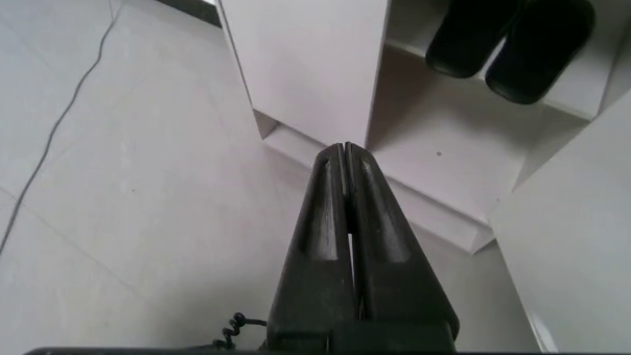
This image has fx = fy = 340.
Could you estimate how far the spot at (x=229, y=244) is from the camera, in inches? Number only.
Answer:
34
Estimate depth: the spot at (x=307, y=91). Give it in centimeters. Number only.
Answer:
56
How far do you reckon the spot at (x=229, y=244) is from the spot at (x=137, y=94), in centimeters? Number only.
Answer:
63
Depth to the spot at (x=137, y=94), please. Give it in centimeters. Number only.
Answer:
112
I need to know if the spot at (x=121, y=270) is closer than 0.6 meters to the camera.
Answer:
No
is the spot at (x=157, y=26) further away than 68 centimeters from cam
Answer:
Yes
